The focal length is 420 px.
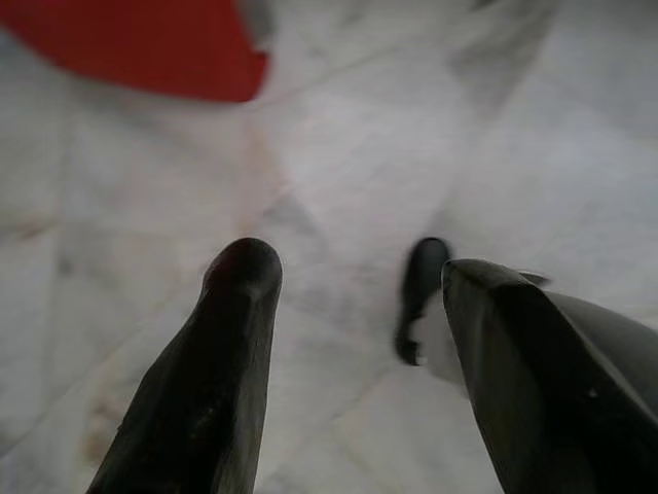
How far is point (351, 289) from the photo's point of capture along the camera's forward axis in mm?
635

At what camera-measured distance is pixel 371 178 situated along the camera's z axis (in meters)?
0.623

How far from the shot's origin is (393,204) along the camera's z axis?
0.626m

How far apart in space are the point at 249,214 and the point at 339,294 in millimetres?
184

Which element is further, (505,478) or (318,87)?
(318,87)

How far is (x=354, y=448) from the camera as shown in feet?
2.158

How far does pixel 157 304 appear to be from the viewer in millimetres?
656

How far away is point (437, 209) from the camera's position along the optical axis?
0.625m

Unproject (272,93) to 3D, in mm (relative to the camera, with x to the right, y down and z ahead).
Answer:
(-89, -224, 618)

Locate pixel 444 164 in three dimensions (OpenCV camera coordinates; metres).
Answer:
(0.165, -0.119, 0.619)

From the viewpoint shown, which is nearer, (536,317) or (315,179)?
(536,317)

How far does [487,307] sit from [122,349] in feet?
2.326

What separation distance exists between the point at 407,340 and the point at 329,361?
0.125m

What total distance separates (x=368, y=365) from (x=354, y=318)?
0.256 feet

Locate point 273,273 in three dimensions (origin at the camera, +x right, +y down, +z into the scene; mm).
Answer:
(-13, 6, 94)

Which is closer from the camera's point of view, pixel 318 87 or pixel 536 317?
pixel 536 317

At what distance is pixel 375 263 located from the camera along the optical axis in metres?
0.633

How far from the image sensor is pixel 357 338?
64.1 cm

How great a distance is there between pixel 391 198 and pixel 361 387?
0.295m

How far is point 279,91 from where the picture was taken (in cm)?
61.7

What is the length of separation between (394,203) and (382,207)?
18 millimetres
